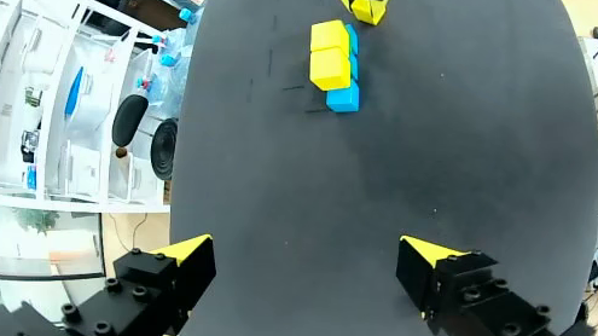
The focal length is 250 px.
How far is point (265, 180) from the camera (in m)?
0.344
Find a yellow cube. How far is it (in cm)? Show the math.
Location: (329, 74)
Endpoints: (329, 48), (329, 90)
Size in pixels = 90 − 48 = 42 px
Real size ≈ 4.0 cm
Depth = focal length × real size / size in pixels = 250 × 4.0 / 42 = 23.8 cm
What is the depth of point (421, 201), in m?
0.249
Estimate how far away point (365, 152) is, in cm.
28.6
